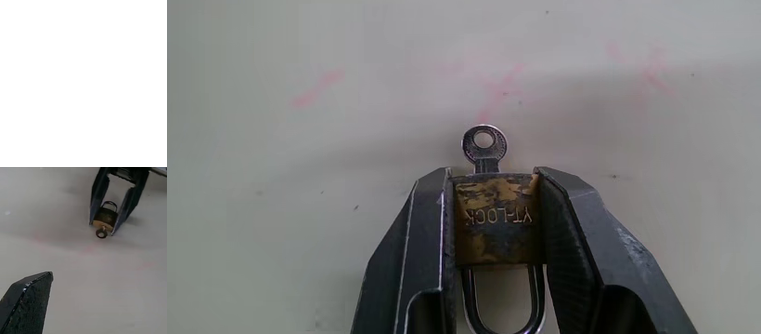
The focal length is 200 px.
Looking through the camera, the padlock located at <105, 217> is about 20.4 cm away.
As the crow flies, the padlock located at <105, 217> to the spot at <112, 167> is 5.1 cm.
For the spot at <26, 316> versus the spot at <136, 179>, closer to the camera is the spot at <26, 316>.
